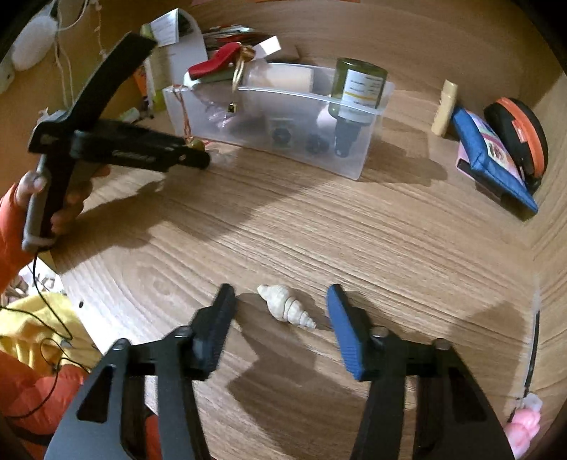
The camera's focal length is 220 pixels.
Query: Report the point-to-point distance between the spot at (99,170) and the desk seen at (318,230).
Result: 19.9 centimeters or so.
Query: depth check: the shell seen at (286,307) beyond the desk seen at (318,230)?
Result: no
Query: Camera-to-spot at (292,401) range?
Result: The camera is 8.8 centimeters from the spot at (292,401).
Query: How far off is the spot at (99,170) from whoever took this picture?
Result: Depth: 14.1 centimeters.
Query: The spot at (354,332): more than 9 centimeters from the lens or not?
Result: no
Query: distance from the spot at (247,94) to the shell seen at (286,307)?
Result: It comes to 18.3 centimeters.
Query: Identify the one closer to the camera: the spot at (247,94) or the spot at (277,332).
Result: The spot at (277,332), I think.
